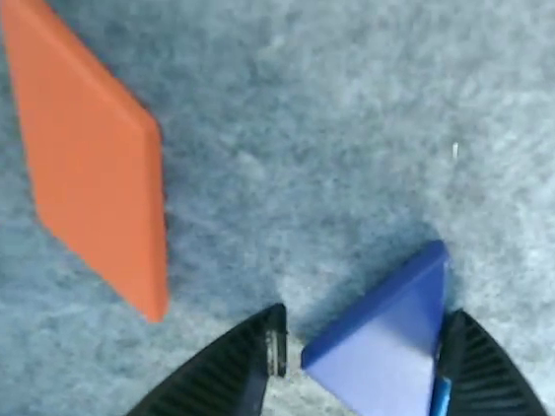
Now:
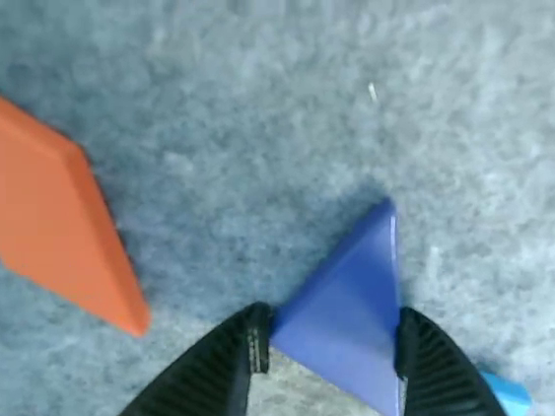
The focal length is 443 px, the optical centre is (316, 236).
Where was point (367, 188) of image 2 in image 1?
[420, 235]
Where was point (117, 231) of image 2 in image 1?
[164, 213]
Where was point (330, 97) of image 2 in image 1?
[415, 143]
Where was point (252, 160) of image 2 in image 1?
[322, 181]
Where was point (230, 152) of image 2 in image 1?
[303, 168]
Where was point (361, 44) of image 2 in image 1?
[458, 105]
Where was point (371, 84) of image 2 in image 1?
[456, 143]
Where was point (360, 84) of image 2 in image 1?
[446, 140]
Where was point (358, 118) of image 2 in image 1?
[434, 170]
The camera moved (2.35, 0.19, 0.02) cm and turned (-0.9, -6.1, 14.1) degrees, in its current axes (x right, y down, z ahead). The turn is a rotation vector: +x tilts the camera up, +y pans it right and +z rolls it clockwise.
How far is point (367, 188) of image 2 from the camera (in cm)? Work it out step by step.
Same point in image 1: (420, 235)
Lens distortion: small
Corrected for the turn = (420, 235) rotated by (0.9, 6.1, -14.1) degrees = (466, 196)
Disparity in x = 466 - 367 = 99 px
Pixels from centre = 466 - 316 = 150 px
Depth = (focal length * move right - pixels from centre * move ahead) / disparity = (443 * 2.35 - 150 * 0.02) / 99 = (1041.05 - 3) / 99 = 1038.05 / 99 = 10.5 cm
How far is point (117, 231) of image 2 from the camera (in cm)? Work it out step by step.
Same point in image 1: (164, 213)
Lens distortion: small
Corrected for the turn = (164, 213) rotated by (0.9, 6.1, -14.1) degrees = (213, 238)
Disparity in x = 213 - 117 = 96 px
Pixels from centre = 213 - 316 = -103 px
Depth = (focal length * move right - pixels from centre * move ahead) / disparity = (443 * 2.35 - (-103) * 0.02) / 96 = (1041.05 - (-2.06)) / 96 = 1043.11 / 96 = 10.9 cm
